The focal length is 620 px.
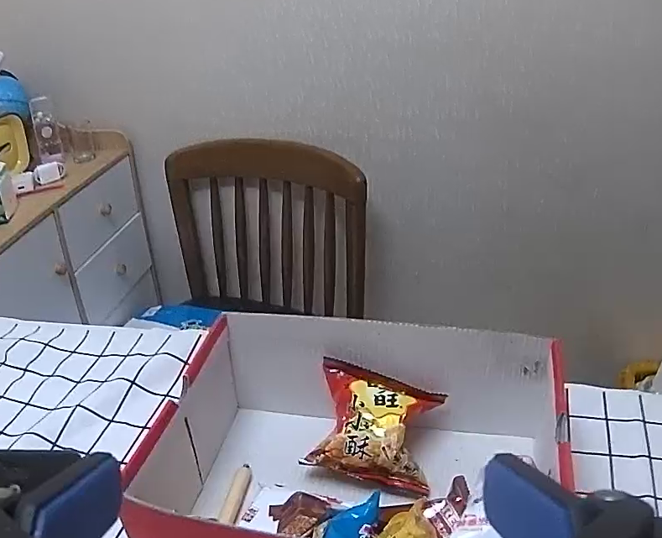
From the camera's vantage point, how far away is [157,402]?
1.891 ft

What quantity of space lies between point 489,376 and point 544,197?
767 millimetres

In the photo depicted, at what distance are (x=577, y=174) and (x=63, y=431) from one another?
3.258ft

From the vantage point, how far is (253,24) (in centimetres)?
110.6

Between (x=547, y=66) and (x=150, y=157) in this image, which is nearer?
(x=547, y=66)

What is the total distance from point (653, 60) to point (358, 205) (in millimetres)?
614

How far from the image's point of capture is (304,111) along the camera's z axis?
117.4 cm

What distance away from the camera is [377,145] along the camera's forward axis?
118.2cm

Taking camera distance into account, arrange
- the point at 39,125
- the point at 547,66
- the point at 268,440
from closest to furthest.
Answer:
1. the point at 268,440
2. the point at 547,66
3. the point at 39,125

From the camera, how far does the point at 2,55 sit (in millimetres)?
1137

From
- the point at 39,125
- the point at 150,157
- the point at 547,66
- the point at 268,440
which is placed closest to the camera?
the point at 268,440

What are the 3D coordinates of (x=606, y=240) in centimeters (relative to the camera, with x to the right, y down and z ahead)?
(55.5, -6.4, 117.5)

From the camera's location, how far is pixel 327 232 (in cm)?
119.7

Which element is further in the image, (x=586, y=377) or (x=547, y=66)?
(x=586, y=377)

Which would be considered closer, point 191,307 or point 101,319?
point 101,319

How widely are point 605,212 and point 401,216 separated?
1.351 ft

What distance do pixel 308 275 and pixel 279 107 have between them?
340mm

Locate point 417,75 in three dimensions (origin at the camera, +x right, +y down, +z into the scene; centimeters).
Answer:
(15.9, -35.4, 110.0)

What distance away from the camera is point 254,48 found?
1128 millimetres

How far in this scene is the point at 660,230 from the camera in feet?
3.742

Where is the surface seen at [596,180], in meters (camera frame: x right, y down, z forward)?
(0.512, -0.177, 1.123)

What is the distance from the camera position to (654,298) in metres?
1.211

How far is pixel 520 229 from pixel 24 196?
0.947m
